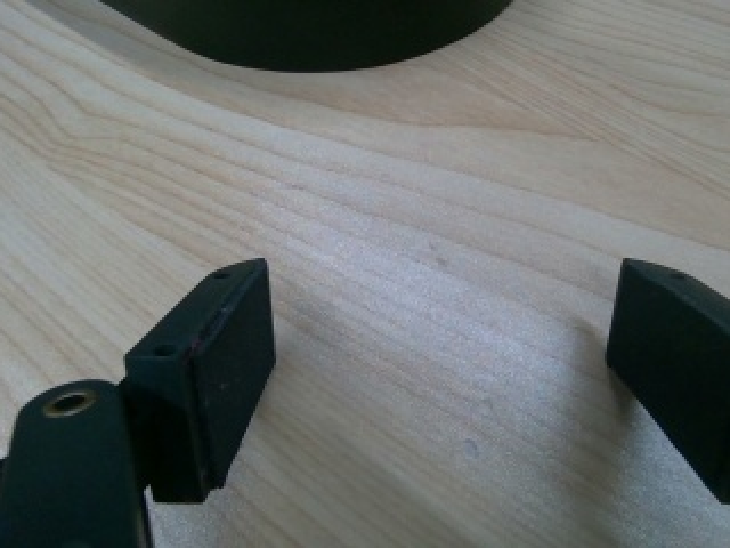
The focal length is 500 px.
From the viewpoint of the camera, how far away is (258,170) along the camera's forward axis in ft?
0.421

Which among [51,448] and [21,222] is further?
[21,222]

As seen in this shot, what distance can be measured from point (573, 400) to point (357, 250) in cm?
5.6

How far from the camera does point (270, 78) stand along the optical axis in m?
0.144

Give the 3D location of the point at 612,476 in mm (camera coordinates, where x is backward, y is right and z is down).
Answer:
(-88, 46, 37)

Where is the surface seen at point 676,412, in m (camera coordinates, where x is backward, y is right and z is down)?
(-0.073, 0.048, 0.021)

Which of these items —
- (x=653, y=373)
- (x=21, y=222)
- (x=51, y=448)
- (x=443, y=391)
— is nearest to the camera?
(x=51, y=448)

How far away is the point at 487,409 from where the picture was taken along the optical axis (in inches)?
3.76

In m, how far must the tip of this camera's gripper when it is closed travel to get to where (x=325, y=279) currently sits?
0.027

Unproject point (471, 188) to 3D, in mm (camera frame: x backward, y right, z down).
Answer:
(-121, 26, -21)

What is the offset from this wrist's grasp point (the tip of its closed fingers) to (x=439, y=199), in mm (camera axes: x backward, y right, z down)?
(-9, 1, -27)

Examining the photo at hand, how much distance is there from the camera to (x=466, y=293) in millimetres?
108

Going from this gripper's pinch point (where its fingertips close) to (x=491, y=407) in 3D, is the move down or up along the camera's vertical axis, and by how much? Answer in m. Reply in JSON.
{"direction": "down", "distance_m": 0.018}

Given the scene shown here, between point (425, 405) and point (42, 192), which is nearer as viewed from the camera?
point (425, 405)

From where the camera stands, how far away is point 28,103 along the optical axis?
146 millimetres

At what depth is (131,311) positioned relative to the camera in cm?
11.2

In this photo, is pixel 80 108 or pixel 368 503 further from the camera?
pixel 80 108

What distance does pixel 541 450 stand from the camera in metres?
0.091

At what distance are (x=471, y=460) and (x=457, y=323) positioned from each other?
28 mm

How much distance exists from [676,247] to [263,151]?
0.341 feet

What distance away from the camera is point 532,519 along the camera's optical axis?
86 millimetres

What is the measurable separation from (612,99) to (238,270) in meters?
0.113

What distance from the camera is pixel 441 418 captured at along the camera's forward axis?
0.096 m

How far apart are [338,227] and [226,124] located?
0.047 meters

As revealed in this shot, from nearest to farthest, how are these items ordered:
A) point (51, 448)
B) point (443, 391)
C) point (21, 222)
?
point (51, 448) < point (443, 391) < point (21, 222)

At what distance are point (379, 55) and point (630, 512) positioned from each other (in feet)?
0.412

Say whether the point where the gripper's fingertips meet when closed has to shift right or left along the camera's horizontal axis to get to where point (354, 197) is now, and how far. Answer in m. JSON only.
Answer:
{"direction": "left", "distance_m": 0.019}
